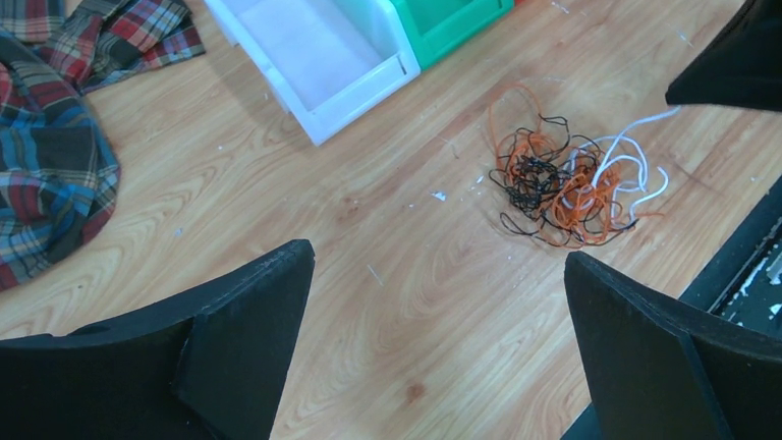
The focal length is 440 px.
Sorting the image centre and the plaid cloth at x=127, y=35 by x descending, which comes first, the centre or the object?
the centre
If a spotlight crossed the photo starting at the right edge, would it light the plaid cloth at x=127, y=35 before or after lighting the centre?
after
